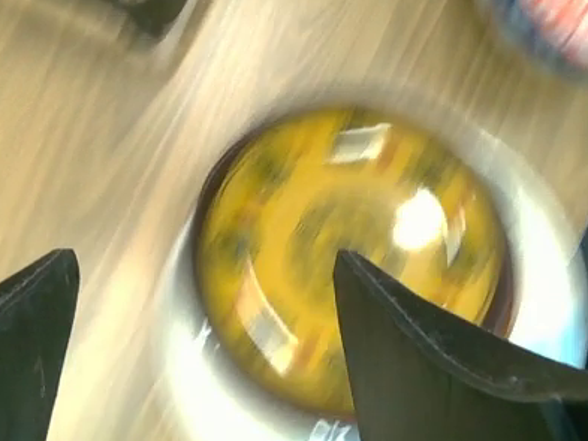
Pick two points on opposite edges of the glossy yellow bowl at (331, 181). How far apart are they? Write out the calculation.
True span ≈ 14.3 cm
Edges: (211, 323), (478, 178)
Span in pixels = sqrt((478 - 211)^2 + (323 - 178)^2) = 304 px
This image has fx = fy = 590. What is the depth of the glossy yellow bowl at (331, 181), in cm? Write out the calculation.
Distance from the camera = focal length * true span / span in pixels = 590 * 14.3 / 304 = 27.8 cm
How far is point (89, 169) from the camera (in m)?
0.31
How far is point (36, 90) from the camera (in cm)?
31.1
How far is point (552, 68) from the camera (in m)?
0.28
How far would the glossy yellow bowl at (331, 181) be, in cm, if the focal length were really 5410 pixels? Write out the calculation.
Distance from the camera = focal length * true span / span in pixels = 5410 * 14.3 / 304 = 254.5 cm
